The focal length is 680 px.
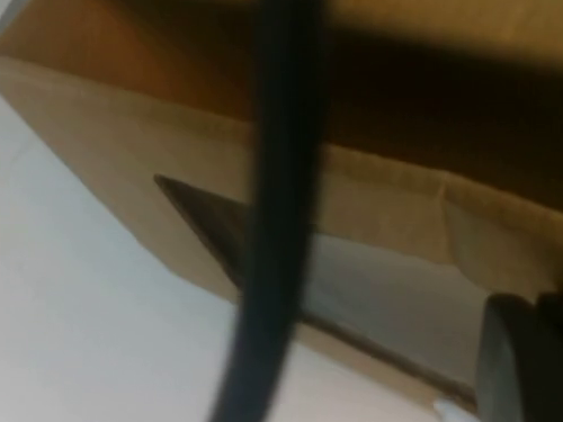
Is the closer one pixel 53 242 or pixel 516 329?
pixel 516 329

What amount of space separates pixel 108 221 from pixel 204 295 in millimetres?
115

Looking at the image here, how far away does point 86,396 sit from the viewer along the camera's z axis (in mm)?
455

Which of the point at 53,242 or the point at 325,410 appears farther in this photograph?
the point at 53,242

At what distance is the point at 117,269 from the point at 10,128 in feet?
0.699

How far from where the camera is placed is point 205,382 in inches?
17.07

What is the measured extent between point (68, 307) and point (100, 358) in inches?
2.13

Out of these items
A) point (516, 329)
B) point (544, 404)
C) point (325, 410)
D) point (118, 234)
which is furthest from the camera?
point (118, 234)

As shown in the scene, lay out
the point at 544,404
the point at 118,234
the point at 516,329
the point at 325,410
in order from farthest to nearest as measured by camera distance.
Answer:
the point at 118,234 → the point at 325,410 → the point at 516,329 → the point at 544,404

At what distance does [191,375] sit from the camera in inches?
17.26

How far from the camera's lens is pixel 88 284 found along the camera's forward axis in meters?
0.504

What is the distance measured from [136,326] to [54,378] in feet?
0.218

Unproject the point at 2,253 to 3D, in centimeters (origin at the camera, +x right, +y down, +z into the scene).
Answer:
(-22.4, 3.4, 54.7)

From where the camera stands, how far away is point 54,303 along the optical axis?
50.5cm

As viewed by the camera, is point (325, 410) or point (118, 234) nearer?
point (325, 410)

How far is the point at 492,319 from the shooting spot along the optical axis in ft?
0.370

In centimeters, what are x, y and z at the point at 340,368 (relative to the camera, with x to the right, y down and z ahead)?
(3.6, 9.5, 41.0)

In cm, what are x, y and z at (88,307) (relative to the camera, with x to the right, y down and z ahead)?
(-14.0, 7.0, 49.2)

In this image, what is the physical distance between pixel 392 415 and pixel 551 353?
31.7cm

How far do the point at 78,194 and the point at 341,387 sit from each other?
27.9 cm

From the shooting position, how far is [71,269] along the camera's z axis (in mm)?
517

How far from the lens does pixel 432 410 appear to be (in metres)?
0.377

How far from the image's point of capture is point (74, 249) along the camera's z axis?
1.725ft
